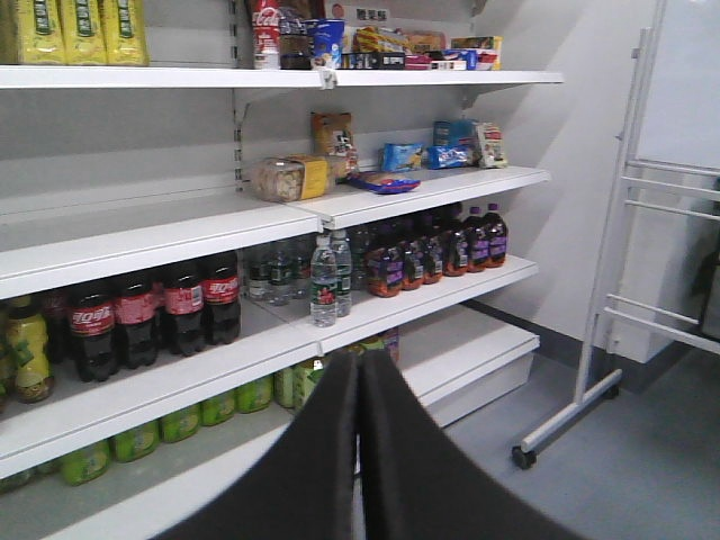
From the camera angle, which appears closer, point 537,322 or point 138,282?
point 138,282

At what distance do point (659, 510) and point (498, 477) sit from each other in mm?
382

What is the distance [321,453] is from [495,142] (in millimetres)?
1793

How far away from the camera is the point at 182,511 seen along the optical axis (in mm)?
1112

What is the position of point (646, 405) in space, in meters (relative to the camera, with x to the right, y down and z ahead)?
(0.919, 0.486, 1.792)

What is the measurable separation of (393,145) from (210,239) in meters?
0.773

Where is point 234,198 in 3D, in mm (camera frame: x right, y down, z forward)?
(-290, -129, 1313)

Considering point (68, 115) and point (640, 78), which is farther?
point (640, 78)

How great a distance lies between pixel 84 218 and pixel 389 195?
2.212ft

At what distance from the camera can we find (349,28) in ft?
4.701

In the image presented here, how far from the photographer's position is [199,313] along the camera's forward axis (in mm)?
1183

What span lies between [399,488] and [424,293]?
149.0 cm

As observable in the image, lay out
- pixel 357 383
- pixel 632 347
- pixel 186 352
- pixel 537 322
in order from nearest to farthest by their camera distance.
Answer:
pixel 357 383 < pixel 186 352 < pixel 632 347 < pixel 537 322

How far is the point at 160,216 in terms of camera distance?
115.3cm

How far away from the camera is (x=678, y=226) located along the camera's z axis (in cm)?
167.4

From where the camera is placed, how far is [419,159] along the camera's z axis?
1716 millimetres

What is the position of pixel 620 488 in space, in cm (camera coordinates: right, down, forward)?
(66.8, 60.0, 143.2)

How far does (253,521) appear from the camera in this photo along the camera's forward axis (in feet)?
0.198

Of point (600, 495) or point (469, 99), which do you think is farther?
point (469, 99)

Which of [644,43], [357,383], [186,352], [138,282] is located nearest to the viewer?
[357,383]

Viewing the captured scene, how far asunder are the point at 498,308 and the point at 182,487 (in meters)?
1.397

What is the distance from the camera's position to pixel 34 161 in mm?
1103

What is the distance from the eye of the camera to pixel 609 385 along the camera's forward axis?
176.2 cm
